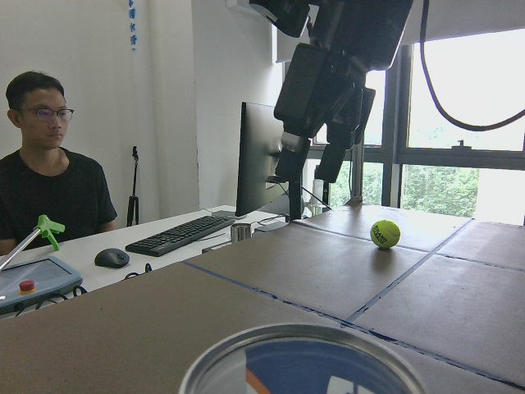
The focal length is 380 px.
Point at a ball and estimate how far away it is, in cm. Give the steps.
Location: (385, 233)
Endpoints: (374, 223), (395, 244)
Span in the image = √((395 - 374)² + (244 - 223)²) = 30 px
True span ≈ 6.6 cm
Distance from the camera = focal length · true span / span in the image = 380 · 6.6 / 30 = 83.6 cm
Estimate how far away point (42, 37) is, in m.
2.229
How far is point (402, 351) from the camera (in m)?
0.490
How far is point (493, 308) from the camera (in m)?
0.604
